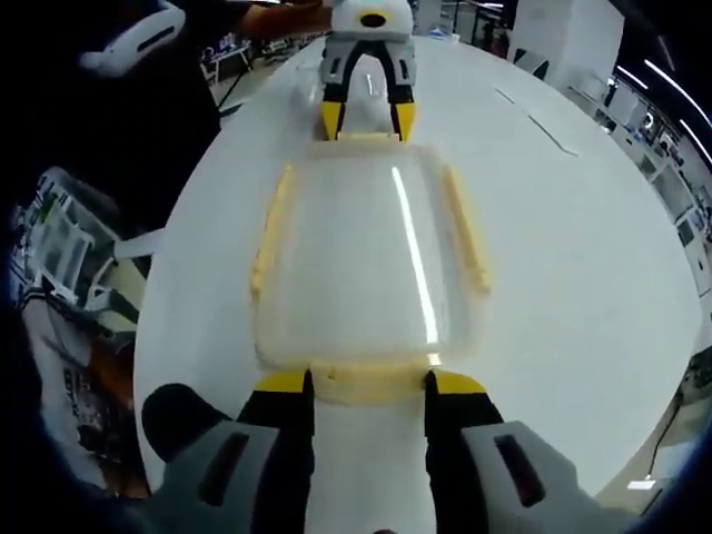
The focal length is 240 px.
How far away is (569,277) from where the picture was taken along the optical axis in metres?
0.147

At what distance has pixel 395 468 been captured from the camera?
3.77 inches

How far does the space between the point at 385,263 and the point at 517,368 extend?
0.371 feet

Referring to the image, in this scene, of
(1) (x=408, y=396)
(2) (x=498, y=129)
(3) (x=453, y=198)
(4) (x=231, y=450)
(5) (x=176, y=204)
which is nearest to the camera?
(4) (x=231, y=450)

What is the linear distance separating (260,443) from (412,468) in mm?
96

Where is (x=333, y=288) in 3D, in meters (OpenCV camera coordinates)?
(-0.022, 0.011, 0.143)

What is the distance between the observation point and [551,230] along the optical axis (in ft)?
0.555

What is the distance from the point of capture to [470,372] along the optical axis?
120mm

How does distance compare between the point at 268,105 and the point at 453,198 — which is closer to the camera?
the point at 453,198

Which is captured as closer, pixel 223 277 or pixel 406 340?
pixel 406 340

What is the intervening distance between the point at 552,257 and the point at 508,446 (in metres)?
0.172

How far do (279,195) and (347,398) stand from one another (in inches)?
5.99

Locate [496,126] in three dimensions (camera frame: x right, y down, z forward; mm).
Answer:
(187, -212, 260)

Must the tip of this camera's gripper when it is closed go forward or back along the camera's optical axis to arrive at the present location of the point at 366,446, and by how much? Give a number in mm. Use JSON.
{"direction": "back", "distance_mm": 24}

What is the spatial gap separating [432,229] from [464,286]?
4.8cm

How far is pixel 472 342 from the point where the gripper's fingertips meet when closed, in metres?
0.052

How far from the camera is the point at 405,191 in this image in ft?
0.592

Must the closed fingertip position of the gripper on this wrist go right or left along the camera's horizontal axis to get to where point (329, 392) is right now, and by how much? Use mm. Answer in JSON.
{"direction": "left", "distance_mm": 33}

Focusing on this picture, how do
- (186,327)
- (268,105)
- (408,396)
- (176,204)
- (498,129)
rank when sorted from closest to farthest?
(408,396)
(186,327)
(176,204)
(498,129)
(268,105)

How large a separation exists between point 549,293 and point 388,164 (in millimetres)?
175

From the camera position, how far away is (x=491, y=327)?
13.2 cm

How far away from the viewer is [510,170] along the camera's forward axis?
207mm

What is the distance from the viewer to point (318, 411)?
0.371 ft

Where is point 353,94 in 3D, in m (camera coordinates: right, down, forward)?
(-0.027, -0.289, 0.304)

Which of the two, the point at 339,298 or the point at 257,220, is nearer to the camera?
the point at 339,298

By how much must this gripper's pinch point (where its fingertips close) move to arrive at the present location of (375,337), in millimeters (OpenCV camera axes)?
(-8, -17, 2)

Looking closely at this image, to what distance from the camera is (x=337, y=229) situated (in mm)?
164
